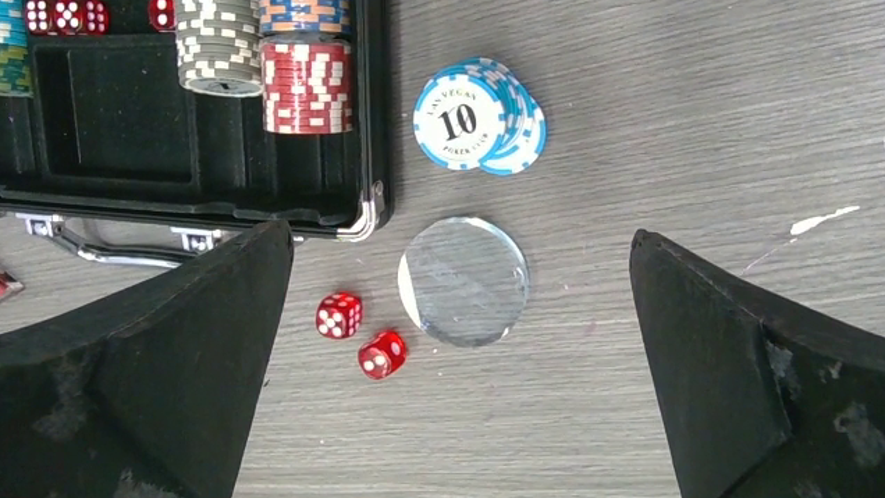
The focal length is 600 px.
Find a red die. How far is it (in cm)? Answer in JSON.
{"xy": [384, 351], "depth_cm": 29.6}
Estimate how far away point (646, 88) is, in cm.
25.7
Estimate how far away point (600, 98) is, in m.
0.263
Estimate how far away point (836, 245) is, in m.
0.246
